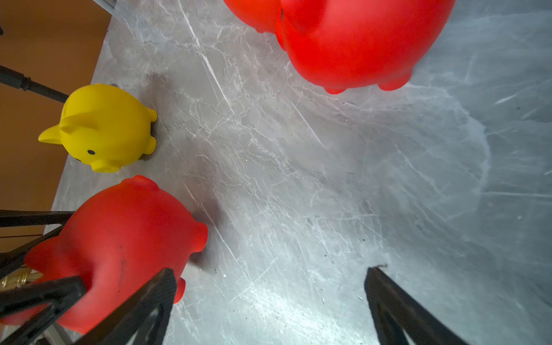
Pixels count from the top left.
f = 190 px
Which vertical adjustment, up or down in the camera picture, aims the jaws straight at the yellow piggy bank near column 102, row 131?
In the picture, up.
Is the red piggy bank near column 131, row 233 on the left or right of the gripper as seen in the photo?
Going by the photo, left.
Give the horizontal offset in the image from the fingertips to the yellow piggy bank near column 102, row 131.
It comes to 22.4 cm left.
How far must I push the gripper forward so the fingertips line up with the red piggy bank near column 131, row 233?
I'd say 4.8 cm.
